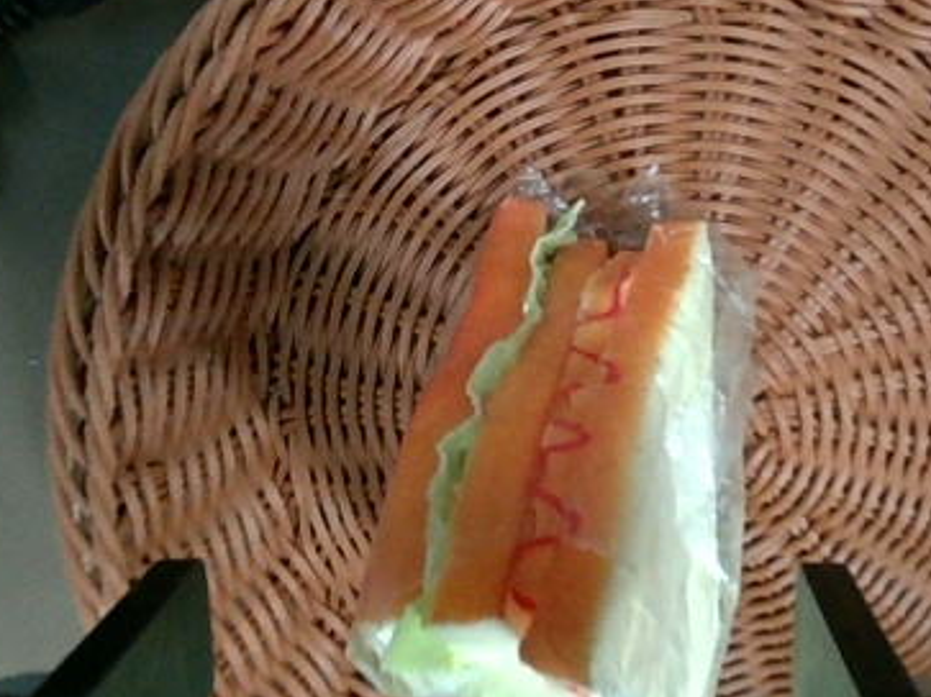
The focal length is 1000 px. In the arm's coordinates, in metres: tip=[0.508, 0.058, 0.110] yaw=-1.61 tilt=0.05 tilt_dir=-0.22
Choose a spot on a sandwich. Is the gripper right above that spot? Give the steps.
Sandwich: at (565, 472)
Spot straight below the gripper: (510, 582)
Offset right in the picture ≈ 0.009 m
Offset up in the picture ≈ 0.017 m
Picture right, in the arm's axes = (cos(yaw), sin(yaw)) = (cos(-1.61), sin(-1.61)) = (-0.039, -0.999)
Picture up, in the arm's axes = (-sin(yaw), cos(yaw)) = (0.999, -0.039)
Move = offset right · picture right + offset up · picture up = 0.009 · (-0.039, -0.999) + 0.017 · (0.999, -0.039) = (0.017, -0.010) m
Target = tip + move = (0.508, 0.058) + (0.017, -0.010) = (0.525, 0.048) m
Distance to move = √(0.017² + (-0.010)²) = 0.01972 m
Lined up (within 0.02 m)? 0.01972 < 0.02, so yes
